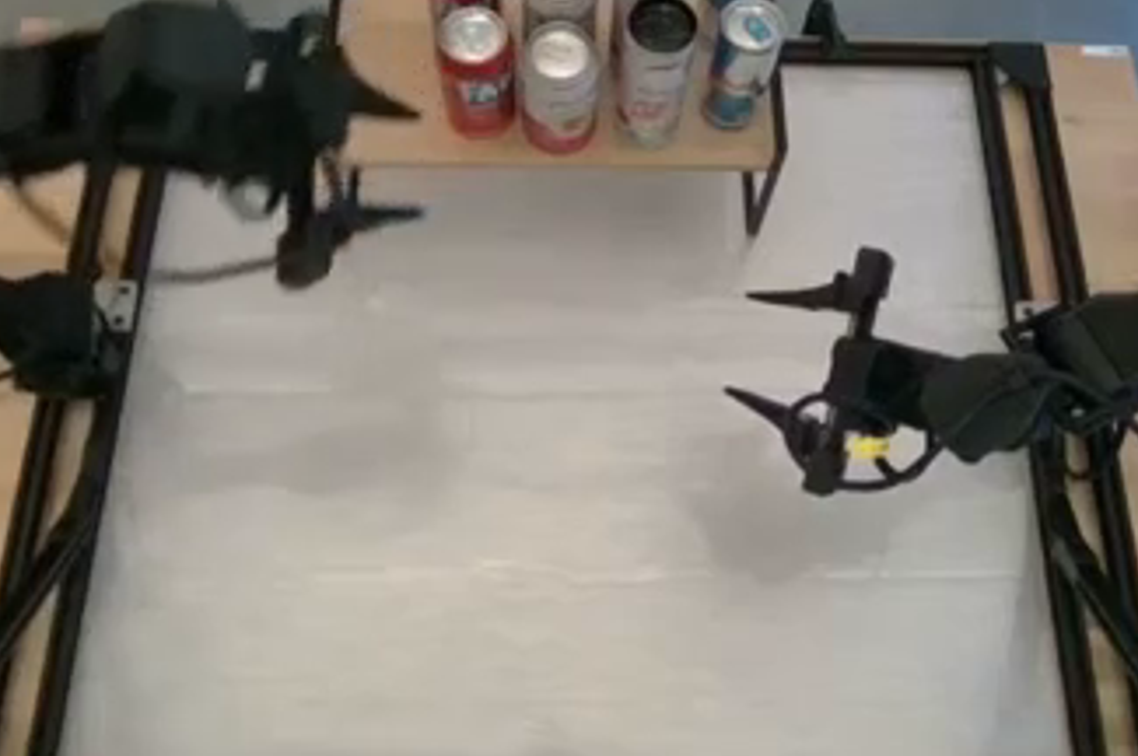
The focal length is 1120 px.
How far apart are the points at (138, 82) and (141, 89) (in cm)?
0.4
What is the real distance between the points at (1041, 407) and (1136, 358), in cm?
7.1
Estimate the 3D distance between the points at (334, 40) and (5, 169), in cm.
21.5
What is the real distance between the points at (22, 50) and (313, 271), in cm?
20.5
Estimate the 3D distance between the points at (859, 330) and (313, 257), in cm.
39.8
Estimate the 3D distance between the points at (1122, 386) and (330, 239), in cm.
51.8
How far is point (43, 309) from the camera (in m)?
0.90
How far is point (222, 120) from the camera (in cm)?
67.6
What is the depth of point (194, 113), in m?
0.63
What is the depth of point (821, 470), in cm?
78.9
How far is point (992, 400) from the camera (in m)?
0.69
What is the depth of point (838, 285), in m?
0.80
